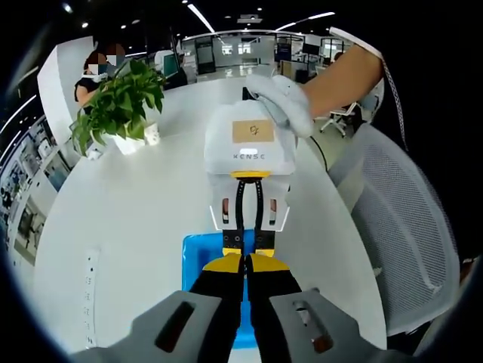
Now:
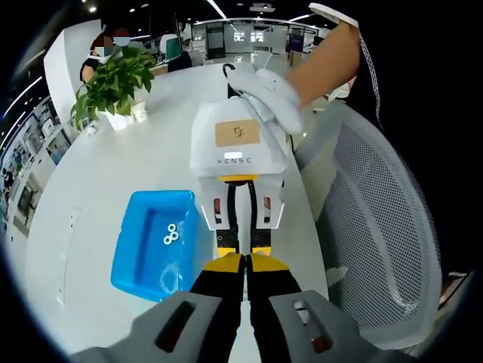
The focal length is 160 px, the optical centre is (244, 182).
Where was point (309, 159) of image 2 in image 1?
[343, 178]
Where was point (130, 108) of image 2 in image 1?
[143, 131]
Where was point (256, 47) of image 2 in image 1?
[245, 59]
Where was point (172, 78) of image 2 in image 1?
[174, 95]
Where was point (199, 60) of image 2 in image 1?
[192, 76]
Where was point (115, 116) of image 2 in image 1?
[127, 140]
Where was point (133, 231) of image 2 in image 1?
[194, 277]
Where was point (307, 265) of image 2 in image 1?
[361, 271]
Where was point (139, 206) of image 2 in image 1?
[194, 247]
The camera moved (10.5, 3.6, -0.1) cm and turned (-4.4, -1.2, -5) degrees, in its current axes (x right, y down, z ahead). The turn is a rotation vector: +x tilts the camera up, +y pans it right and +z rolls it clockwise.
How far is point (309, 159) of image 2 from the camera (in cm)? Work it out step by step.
Same point in image 1: (343, 178)
Lens distortion: too large to triangulate
Estimated depth: about 35.0 cm
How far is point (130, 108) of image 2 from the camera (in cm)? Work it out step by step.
Same point in image 1: (143, 131)
Lens distortion: too large to triangulate
Estimated depth: about 41.0 cm
